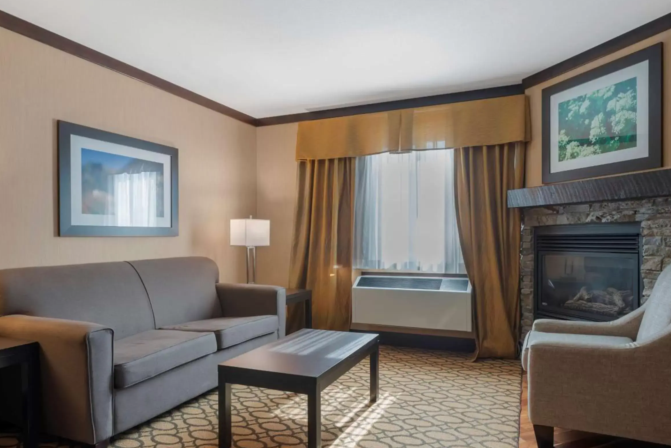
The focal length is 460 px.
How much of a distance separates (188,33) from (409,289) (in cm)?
278

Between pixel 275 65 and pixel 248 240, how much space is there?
5.28 feet

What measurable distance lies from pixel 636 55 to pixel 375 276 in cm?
281

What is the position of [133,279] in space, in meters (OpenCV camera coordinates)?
(-1.47, 0.41, 3.41)

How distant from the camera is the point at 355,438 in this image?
2.45 m

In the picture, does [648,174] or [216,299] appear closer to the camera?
[648,174]

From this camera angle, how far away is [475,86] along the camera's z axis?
13.7ft

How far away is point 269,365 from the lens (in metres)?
2.35

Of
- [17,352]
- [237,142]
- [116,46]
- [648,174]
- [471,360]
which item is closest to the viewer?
[17,352]

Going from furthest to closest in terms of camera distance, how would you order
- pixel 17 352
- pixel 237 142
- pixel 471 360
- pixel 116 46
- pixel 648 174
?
pixel 237 142, pixel 471 360, pixel 116 46, pixel 648 174, pixel 17 352

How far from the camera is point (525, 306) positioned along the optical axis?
3.97 m

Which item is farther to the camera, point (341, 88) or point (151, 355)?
point (341, 88)

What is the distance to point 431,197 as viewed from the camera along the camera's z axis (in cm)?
447

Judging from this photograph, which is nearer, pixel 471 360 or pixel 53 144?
pixel 53 144

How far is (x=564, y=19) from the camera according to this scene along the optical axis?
2965 mm

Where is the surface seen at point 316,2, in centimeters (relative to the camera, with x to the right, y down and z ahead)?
(-11, -129, 275)

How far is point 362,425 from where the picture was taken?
2624 mm

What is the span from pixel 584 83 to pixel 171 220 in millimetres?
3519

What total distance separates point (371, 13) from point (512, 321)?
9.13 ft

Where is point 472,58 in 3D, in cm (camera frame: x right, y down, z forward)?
(105, -126, 357)

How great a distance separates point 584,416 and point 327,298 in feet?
9.56

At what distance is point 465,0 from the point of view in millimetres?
2721

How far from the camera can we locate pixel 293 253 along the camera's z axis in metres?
4.95
